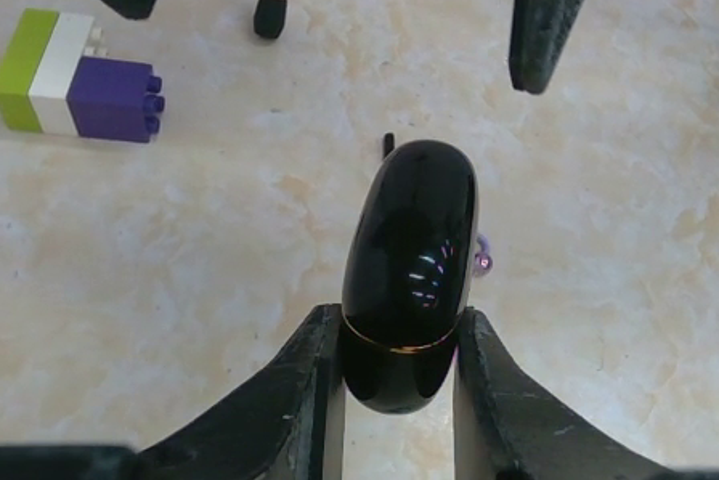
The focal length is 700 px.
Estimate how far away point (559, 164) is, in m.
0.43
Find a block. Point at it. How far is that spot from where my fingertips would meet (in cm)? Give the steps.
Where the fingertips would meet: at (396, 329), depth ≈ 14.9 cm
Block: at (13, 77), depth ≈ 36.5 cm
Ahead = object depth - fingertip depth = 36.5 - 14.9 = 21.6 cm
Right of the fingertips ≈ -20.3 cm
Down from the fingertips ≈ -10.5 cm
Distance = √(ahead² + right² + down²) = √(21.6² + (-20.3)² + (-10.5)²) = 31.4 cm
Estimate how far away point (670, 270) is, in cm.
40.4
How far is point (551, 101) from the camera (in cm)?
45.9
